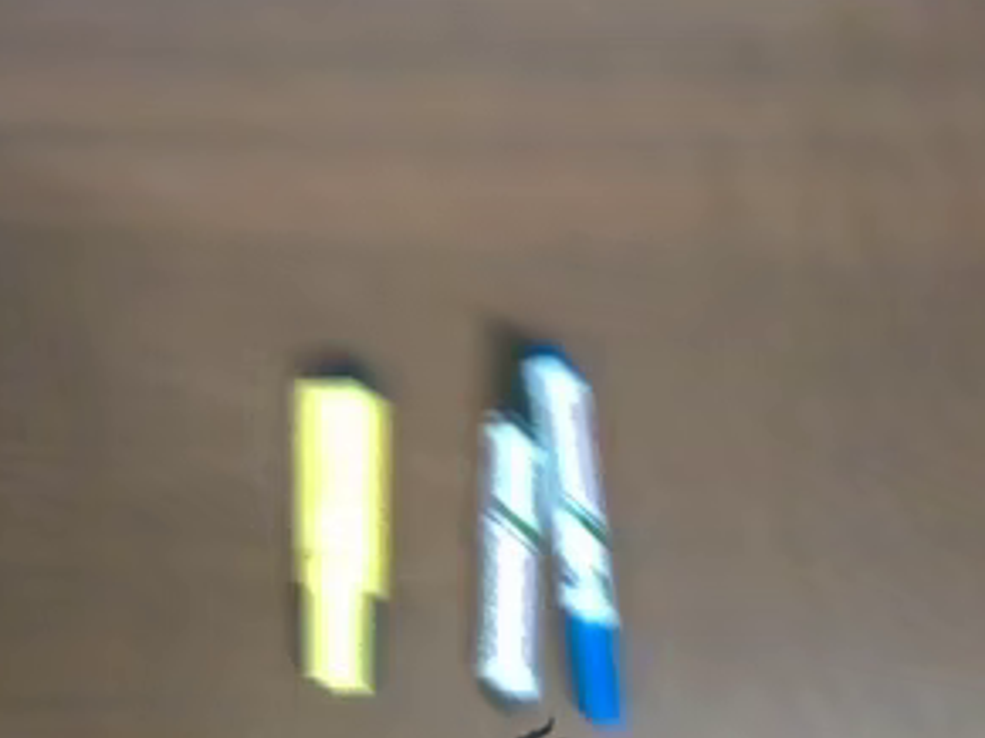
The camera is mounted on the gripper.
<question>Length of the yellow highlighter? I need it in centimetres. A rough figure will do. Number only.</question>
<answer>12</answer>
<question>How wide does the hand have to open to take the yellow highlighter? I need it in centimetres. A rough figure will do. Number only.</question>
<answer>3</answer>
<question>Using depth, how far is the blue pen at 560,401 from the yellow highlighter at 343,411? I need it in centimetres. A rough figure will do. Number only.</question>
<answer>8</answer>
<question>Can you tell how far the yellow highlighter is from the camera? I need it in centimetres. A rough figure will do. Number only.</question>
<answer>41</answer>
